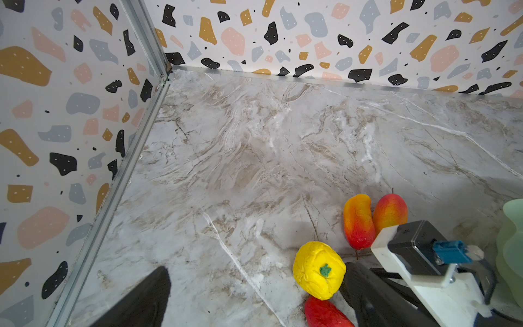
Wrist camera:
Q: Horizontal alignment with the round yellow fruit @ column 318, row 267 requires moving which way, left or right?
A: right
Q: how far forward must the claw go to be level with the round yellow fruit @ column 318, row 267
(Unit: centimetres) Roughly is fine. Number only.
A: 9
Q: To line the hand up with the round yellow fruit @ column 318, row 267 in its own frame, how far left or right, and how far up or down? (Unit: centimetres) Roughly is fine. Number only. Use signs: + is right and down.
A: [8, 12]
